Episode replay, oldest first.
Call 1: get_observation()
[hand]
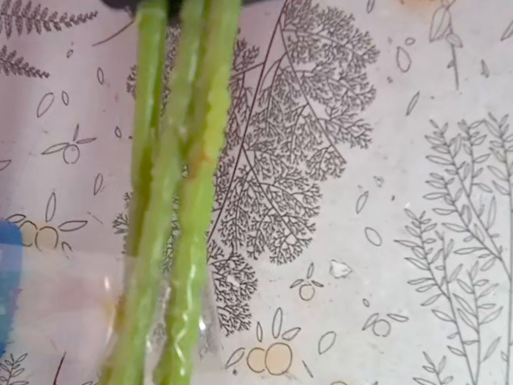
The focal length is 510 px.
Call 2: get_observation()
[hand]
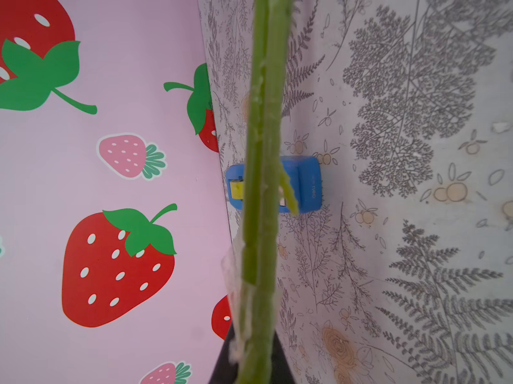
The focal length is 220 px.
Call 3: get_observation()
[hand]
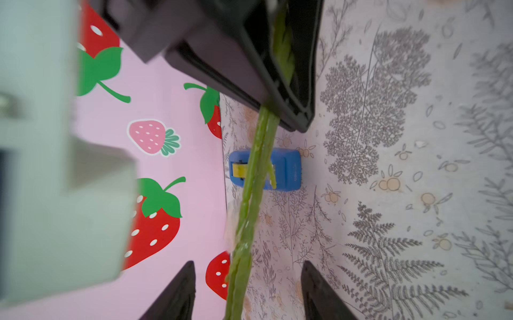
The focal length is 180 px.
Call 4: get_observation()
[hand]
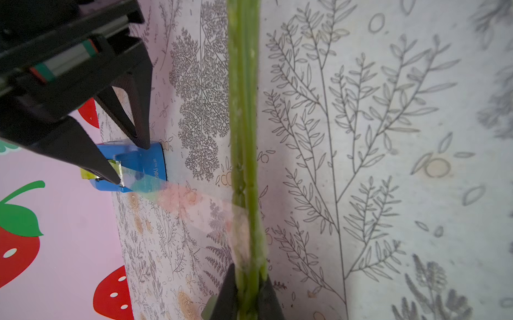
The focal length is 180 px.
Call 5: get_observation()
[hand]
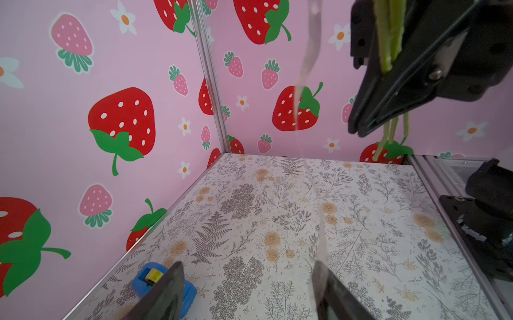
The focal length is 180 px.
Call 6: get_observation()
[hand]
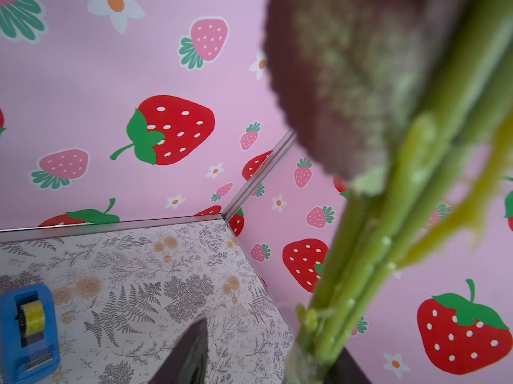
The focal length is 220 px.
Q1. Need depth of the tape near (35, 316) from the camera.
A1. 30.4 cm

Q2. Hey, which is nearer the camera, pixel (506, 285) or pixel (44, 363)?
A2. pixel (44, 363)

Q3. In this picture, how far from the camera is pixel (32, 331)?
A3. 30.0 cm

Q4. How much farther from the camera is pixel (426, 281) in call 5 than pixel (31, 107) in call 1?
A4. 13.2 cm

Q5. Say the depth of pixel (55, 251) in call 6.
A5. 41.5 cm

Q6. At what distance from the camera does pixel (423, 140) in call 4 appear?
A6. 7.9 cm

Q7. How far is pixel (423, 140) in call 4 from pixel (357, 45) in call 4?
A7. 4.8 cm

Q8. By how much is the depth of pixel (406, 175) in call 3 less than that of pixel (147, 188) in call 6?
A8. 36.8 cm

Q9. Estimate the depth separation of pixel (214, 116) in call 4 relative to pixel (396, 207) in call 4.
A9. 6.1 cm

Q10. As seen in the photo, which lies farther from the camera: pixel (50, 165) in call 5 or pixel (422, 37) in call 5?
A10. pixel (50, 165) in call 5

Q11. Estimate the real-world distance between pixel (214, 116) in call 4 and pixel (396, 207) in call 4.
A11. 12.8 cm

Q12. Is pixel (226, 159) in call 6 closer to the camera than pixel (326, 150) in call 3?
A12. nope

